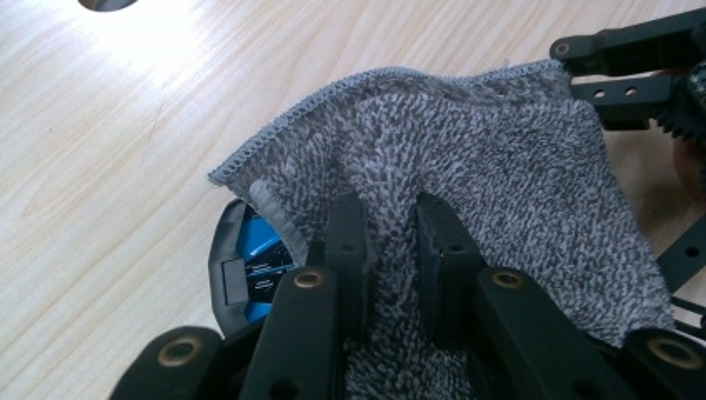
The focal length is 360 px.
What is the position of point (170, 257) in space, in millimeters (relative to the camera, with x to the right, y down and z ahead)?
(-91, 28, 179)

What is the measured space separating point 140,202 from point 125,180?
0.054ft

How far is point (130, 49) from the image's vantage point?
0.736 feet

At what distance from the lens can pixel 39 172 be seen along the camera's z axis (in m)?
0.196

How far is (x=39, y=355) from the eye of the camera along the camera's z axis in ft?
0.538

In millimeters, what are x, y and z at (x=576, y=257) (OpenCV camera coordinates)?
(71, 18, 113)

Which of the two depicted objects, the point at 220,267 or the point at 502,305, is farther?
the point at 220,267

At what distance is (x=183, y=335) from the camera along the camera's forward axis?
61mm

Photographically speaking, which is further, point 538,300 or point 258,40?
point 258,40

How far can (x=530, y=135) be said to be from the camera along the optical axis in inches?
5.21

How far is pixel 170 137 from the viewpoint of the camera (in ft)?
0.663

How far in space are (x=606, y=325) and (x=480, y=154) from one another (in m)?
0.063

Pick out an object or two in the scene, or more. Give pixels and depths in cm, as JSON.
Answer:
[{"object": "towel", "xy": [500, 157], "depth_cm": 12.8}]

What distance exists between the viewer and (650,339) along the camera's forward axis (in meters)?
0.058

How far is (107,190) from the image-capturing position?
0.192 meters

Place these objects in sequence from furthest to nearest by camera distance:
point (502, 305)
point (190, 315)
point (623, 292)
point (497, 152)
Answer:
point (190, 315) → point (497, 152) → point (623, 292) → point (502, 305)

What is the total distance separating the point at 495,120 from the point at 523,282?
8.1cm

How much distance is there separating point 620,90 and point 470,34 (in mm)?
112
